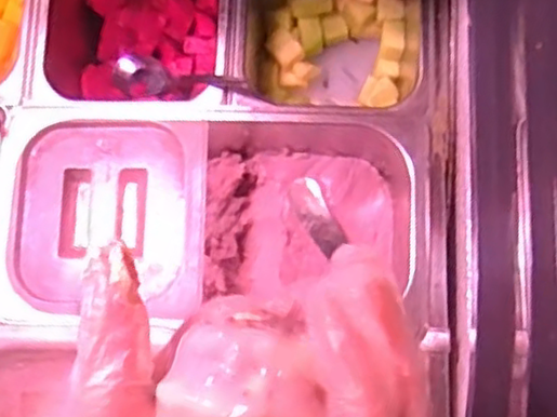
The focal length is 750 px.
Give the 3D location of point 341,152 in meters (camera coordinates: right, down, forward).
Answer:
(0.053, -0.047, 0.632)

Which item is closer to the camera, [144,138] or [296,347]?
[296,347]

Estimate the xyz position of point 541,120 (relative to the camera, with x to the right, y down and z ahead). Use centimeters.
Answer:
(15.7, -5.2, 44.5)

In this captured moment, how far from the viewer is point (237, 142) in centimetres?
63.5

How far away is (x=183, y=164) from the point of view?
57.9cm

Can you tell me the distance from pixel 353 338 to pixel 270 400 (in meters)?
0.043

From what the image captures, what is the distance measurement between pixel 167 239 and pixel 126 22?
24.0 cm

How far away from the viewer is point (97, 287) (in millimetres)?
307

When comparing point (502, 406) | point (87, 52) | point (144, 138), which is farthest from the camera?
point (87, 52)

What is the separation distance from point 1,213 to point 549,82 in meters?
0.407

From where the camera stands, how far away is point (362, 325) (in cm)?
27.8

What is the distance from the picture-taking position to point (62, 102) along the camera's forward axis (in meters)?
0.619

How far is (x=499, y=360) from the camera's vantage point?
48.4 cm

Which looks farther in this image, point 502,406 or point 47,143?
point 47,143

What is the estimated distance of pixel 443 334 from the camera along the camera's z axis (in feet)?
1.760

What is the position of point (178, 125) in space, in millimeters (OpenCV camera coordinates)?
(-77, -64, 584)

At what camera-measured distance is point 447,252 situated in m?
0.557

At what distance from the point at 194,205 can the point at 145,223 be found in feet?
0.136

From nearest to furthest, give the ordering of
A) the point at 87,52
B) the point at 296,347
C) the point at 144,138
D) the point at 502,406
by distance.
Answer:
the point at 296,347 < the point at 502,406 < the point at 144,138 < the point at 87,52

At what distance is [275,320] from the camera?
316 mm

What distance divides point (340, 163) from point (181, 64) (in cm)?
16.8

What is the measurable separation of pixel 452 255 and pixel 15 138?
353 mm
